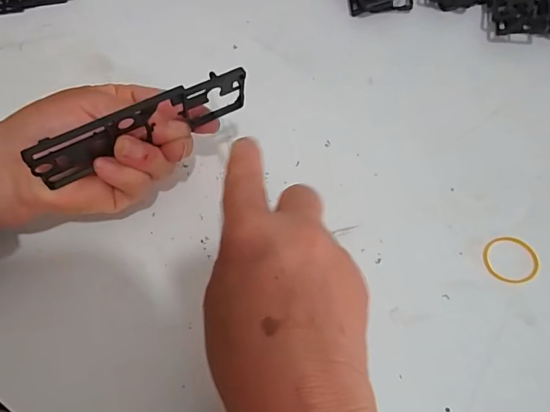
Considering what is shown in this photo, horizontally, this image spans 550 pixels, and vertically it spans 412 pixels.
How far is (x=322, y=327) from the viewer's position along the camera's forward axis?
0.166 m

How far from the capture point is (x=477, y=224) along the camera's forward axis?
10.95 inches

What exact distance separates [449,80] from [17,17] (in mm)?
383

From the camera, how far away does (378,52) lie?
35.1 cm

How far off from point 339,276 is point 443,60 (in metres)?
0.243

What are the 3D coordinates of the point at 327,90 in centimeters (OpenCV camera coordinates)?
(4.0, -9.0, 33.1)

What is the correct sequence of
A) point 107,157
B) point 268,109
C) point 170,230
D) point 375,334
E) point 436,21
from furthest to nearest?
point 436,21, point 268,109, point 170,230, point 375,334, point 107,157

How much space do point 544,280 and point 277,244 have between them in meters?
0.182

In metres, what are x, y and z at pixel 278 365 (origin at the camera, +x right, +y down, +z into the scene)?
(0.001, 0.059, 0.157)

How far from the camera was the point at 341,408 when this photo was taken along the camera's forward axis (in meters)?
0.156

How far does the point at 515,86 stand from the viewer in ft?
1.094

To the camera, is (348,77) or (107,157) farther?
(348,77)

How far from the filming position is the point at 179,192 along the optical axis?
0.288 meters

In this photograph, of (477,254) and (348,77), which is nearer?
(477,254)

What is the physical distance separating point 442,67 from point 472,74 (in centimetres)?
2.2

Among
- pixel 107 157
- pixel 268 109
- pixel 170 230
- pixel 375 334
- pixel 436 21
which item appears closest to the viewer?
pixel 107 157

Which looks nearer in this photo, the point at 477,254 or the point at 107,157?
the point at 107,157

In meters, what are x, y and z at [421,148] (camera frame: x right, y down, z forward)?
(0.101, -0.040, 0.303)

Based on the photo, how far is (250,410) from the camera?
15.4 centimetres

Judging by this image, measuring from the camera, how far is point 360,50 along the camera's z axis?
352 mm

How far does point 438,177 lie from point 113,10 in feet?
1.048

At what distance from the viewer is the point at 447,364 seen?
23.9 centimetres

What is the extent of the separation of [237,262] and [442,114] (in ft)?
0.722
